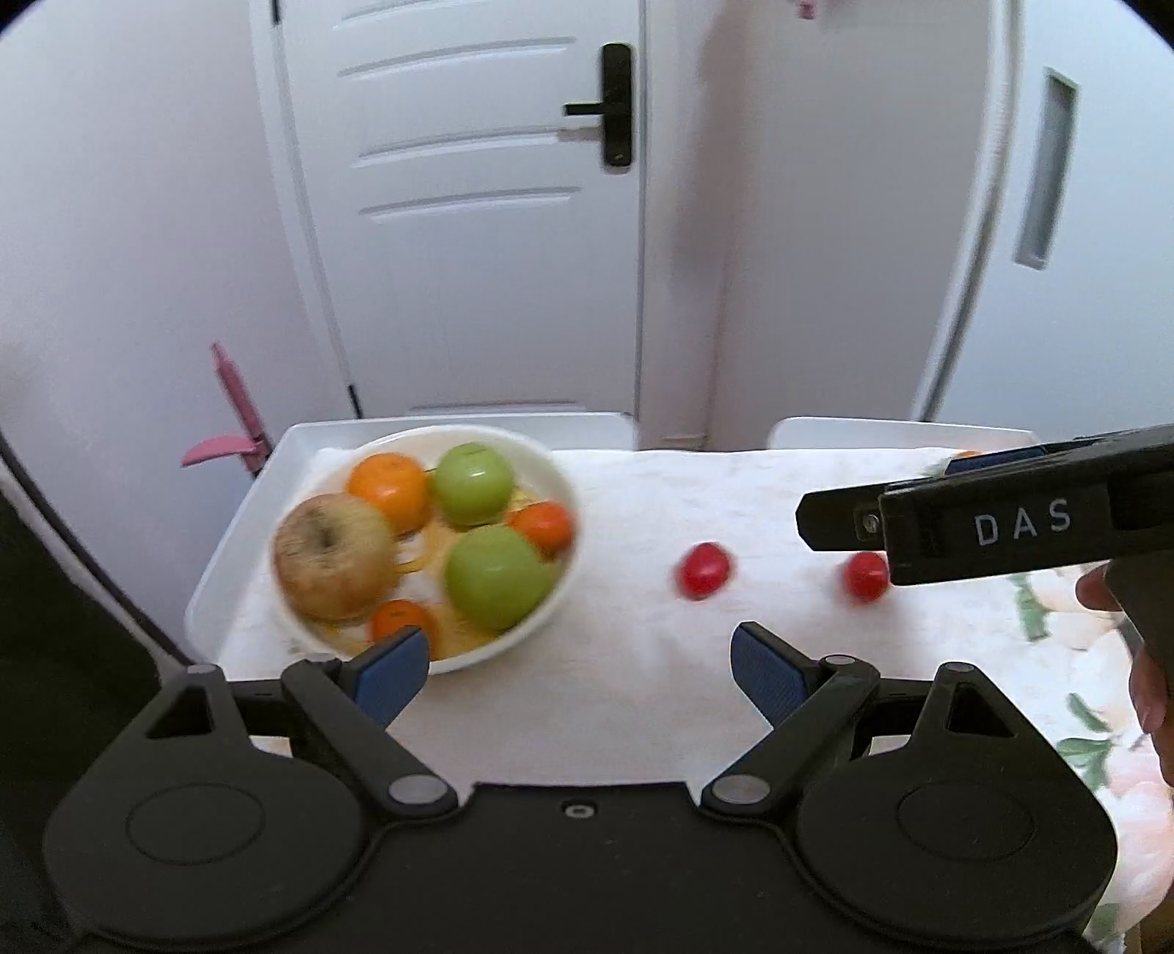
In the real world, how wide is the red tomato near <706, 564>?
Best guess: 0.036 meters.
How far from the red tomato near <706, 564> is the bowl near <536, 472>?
I get 0.132 meters.
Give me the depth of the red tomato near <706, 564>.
0.307 meters, roughly.
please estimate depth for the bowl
Its depth is about 0.369 meters.
